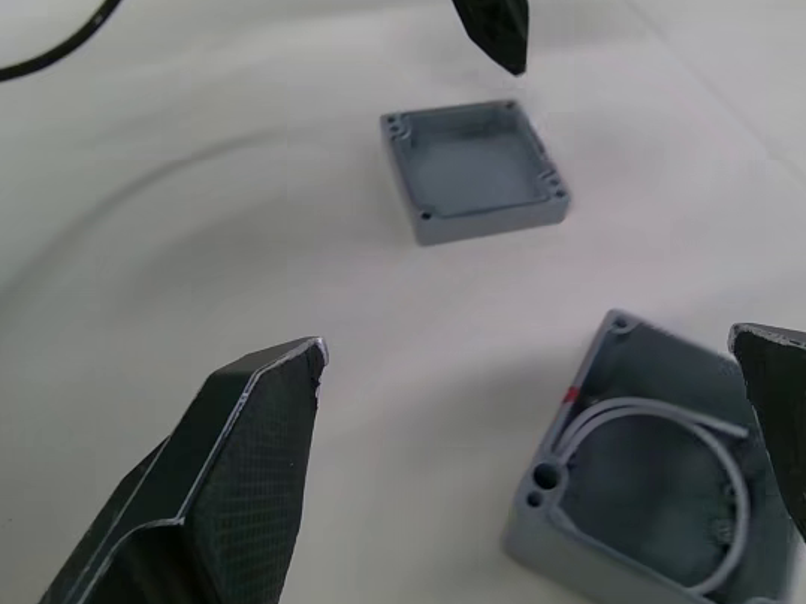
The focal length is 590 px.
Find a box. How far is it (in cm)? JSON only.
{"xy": [660, 500], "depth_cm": 18.9}
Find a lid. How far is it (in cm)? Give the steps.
Location: (471, 166)
Edge pixels: (397, 181), (549, 155)
Apparent span = √((549 - 397)² + (181 - 155)²) = 154 px
Actual span ≈ 7.3 cm
Depth = focal length · actual span / apparent span = 590 · 7.3 / 154 = 28.0 cm
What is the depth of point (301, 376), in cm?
9.3
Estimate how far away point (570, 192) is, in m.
0.282
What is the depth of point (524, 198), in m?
0.267
